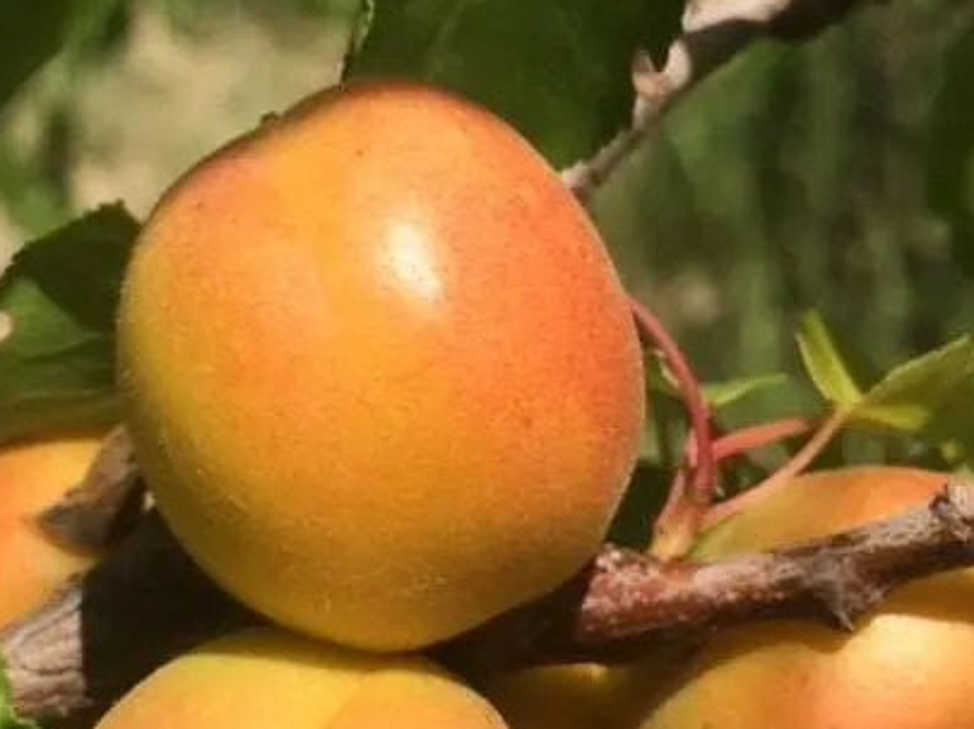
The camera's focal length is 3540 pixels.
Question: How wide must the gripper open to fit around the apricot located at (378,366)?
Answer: 4.4 centimetres

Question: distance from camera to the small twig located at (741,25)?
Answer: 36.2 centimetres

